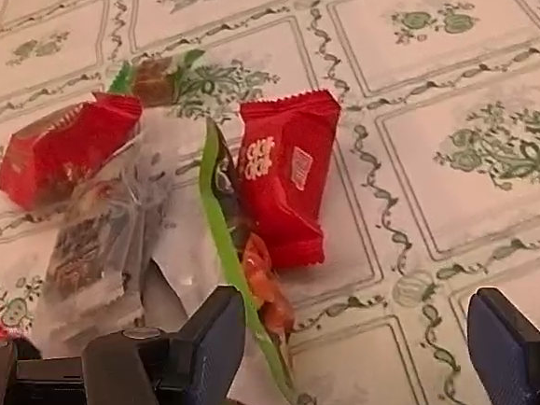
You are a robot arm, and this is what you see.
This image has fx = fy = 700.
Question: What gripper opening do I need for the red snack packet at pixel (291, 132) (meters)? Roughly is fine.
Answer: 0.03m

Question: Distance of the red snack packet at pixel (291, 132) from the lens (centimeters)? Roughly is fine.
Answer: 23cm

